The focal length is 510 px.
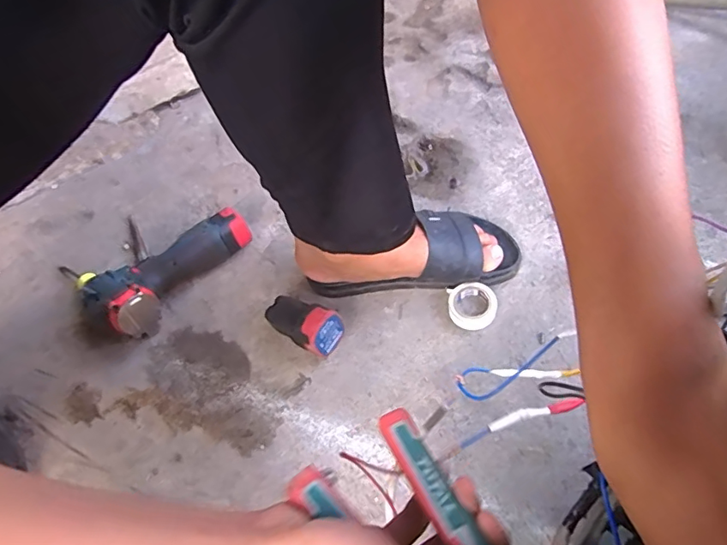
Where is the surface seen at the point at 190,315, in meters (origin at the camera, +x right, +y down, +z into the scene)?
(-0.222, 0.056, 0.682)

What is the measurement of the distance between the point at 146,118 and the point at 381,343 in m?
0.587

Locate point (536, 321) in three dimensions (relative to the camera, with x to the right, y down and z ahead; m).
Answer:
(0.211, 0.060, 0.605)

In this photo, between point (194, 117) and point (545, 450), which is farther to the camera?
point (194, 117)

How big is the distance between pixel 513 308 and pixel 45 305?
0.617 m

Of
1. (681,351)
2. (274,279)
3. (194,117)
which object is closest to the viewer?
(681,351)

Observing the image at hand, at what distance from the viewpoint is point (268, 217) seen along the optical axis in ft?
2.468

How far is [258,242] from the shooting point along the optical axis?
731 mm

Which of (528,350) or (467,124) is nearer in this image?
(528,350)

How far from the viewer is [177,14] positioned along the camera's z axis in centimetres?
26.7

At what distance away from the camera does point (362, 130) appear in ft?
1.264

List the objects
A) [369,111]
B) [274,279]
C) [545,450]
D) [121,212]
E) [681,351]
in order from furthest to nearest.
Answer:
1. [121,212]
2. [274,279]
3. [545,450]
4. [369,111]
5. [681,351]

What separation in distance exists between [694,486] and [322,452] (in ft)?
1.374

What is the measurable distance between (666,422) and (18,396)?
2.268 ft

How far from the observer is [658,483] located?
203 mm

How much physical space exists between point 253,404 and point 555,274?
40.5 centimetres

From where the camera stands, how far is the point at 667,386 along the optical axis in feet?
0.646

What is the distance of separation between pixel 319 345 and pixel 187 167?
1.414 feet

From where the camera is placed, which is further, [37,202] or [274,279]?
[37,202]

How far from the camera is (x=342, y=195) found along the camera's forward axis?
0.441m

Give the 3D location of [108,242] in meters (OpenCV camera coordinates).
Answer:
(-0.365, -0.044, 0.767)

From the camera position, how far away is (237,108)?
0.366 meters

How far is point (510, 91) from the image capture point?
0.847 feet
